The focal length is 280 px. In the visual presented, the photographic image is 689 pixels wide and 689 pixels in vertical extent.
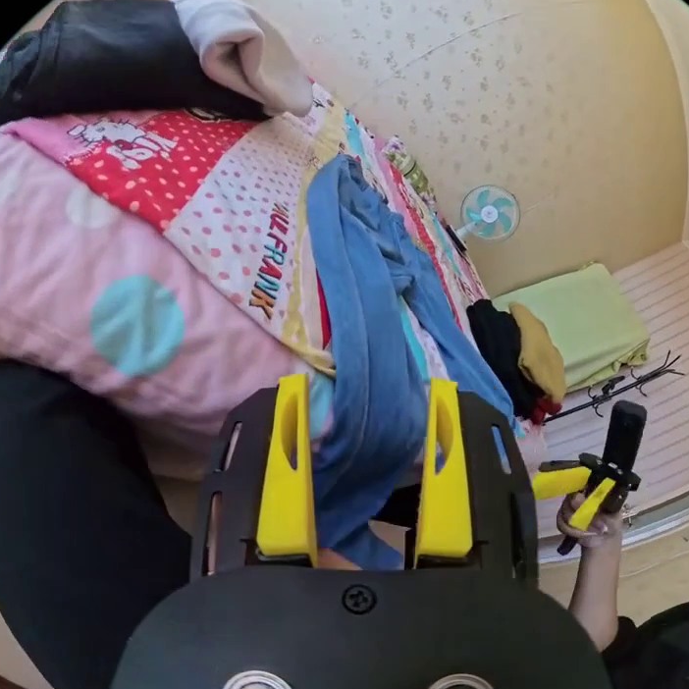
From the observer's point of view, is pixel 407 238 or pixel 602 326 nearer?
pixel 407 238

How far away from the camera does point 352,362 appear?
0.915ft

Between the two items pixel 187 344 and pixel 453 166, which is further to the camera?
pixel 453 166

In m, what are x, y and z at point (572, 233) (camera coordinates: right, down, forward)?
(1.886, -1.034, 1.760)

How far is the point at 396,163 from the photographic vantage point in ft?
4.533

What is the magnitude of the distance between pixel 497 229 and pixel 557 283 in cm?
107.0

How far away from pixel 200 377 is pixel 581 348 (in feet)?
8.362

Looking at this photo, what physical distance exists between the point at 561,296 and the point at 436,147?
1.665 metres

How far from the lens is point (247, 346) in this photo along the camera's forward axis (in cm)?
23.4

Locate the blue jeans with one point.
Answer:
(368, 295)

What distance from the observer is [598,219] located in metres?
1.598

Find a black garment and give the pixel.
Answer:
(114, 49)

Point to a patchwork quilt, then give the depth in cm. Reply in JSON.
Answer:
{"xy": [221, 197], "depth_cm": 27.6}

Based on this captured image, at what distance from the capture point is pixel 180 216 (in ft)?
0.728

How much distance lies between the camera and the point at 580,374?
1753 millimetres

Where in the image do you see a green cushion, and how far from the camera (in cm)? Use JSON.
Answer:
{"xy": [584, 316], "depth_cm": 180.9}

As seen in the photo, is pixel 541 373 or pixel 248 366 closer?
pixel 248 366

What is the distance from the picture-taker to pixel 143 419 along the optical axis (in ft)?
0.674

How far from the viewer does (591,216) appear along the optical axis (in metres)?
1.600

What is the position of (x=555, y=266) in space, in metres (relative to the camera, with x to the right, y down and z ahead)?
(1.896, -0.790, 2.043)

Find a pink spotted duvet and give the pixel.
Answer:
[43, 266]

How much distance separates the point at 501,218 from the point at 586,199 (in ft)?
3.116

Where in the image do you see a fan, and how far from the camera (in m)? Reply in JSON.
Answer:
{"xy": [489, 212], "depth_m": 1.558}
